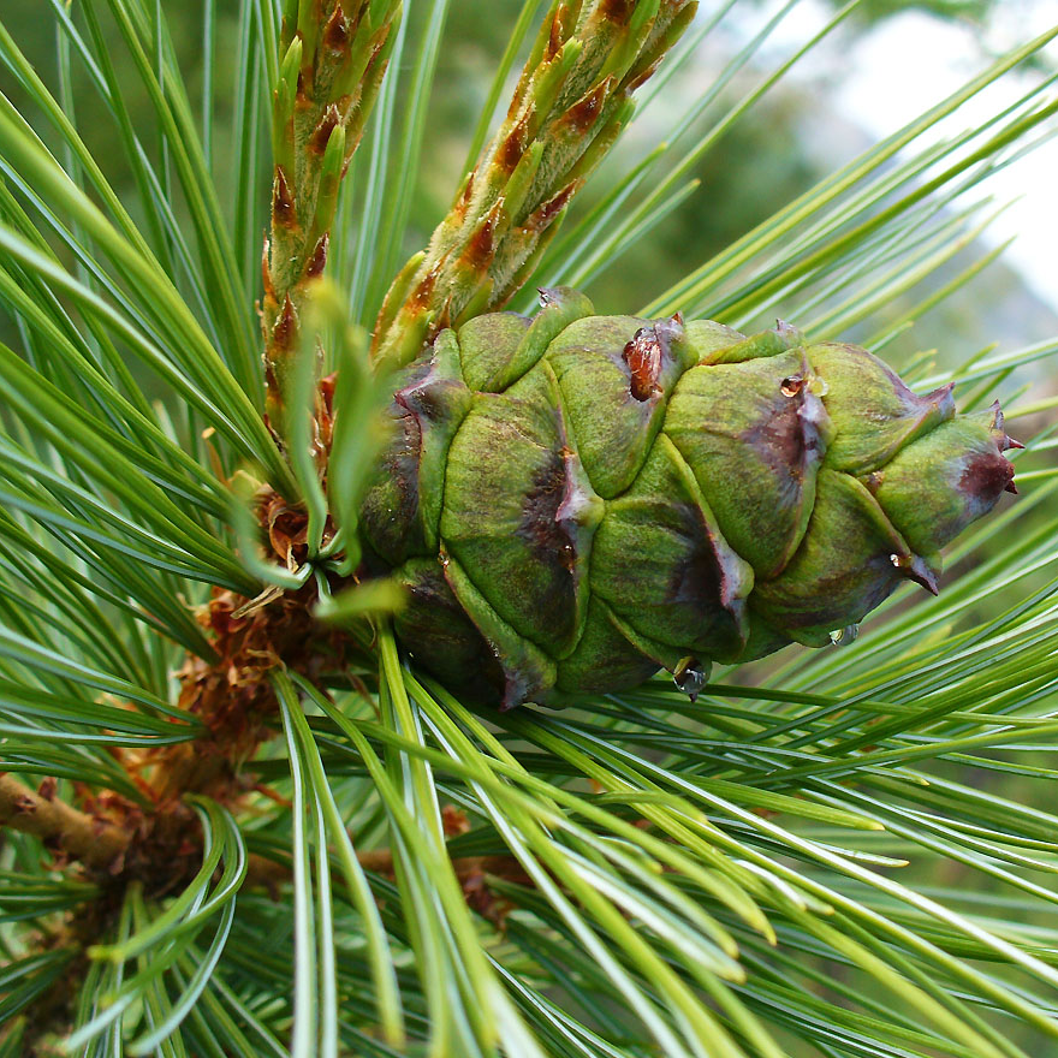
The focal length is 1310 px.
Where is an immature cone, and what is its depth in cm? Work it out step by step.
Location: (655, 498)
Endpoints: (361, 521), (1008, 469)
Size in the image = sqrt((1008 - 361)^2 + (521 - 469)^2) = 649 px
True size: about 6.3 cm
Distance from the camera = focal length * true size / size in the image = 1310 * 6.3 / 649 = 12.7 cm
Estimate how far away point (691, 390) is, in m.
0.127
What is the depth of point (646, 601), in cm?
12.8
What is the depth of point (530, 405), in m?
0.129
